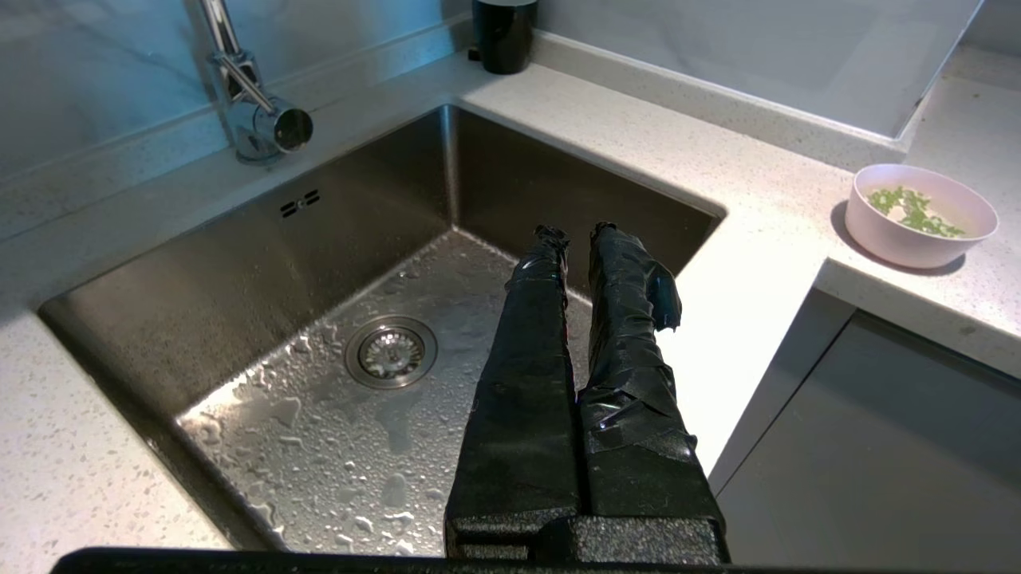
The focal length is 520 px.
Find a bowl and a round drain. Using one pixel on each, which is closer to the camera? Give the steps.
Bowl: pixel (898, 244), depth ≈ 45.8 cm
Round drain: pixel (392, 345), depth ≈ 65.7 cm
Comparison: 45.8 < 65.7
Closer: bowl
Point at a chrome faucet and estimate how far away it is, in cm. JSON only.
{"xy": [271, 124], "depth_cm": 48.7}
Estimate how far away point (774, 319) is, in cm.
43.7
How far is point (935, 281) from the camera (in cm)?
46.9
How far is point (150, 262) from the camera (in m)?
0.475
